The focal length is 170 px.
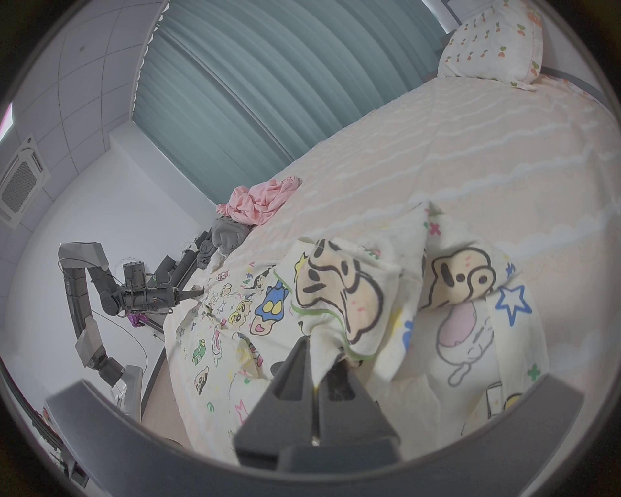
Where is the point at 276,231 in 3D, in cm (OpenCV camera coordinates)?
(-7.8, -4.0, 37.6)

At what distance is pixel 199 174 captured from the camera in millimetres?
2014

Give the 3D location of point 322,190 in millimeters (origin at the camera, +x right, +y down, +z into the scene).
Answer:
(28, -124, 347)

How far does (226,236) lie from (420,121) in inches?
25.21

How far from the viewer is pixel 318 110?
113.3cm

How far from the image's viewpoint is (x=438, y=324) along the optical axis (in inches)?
2.80

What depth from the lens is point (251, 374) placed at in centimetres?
12.9

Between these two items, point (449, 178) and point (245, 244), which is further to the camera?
point (245, 244)

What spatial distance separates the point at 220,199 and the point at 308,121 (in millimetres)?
1749

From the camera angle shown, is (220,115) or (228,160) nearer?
(220,115)

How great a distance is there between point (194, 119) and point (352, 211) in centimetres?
227.4

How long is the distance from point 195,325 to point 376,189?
0.432m

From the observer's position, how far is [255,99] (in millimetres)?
1144

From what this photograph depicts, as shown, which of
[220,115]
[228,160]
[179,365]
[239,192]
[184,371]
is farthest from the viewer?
[228,160]

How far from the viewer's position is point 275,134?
138.6 centimetres

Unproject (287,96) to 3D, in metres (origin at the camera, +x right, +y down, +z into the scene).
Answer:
(-0.192, -1.265, 1.089)

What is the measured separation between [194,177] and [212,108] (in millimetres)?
1164

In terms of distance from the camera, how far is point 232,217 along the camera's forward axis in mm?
551

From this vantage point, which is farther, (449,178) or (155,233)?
(155,233)

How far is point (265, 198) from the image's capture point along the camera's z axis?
1.713 feet

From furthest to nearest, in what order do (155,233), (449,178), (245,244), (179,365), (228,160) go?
1. (155,233)
2. (228,160)
3. (245,244)
4. (179,365)
5. (449,178)

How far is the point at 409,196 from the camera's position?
0.166 metres

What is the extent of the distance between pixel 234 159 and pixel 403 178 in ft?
6.645
